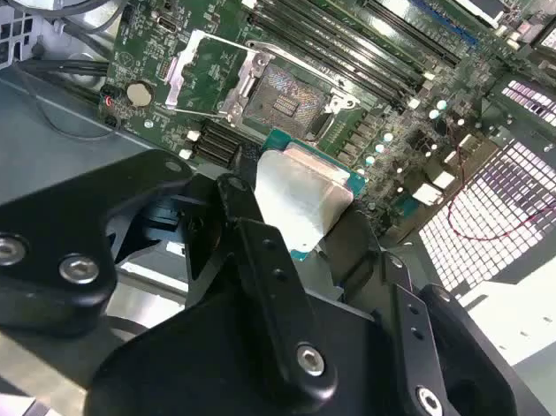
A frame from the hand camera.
Distance from the point at (71, 236) to the point at (424, 192)? Answer in mm. Just the number. 304
what is distance of the point at (481, 95) to the camera
Answer in mm. Just the number. 293
I want to know how far the point at (484, 307) is from the camera. Answer in mm. Just the number. 246
Between the point at (424, 192) and the point at (532, 356), which is at greater depth? point at (532, 356)
Say the depth of the point at (20, 82). Answer in mm. Just the number. 288
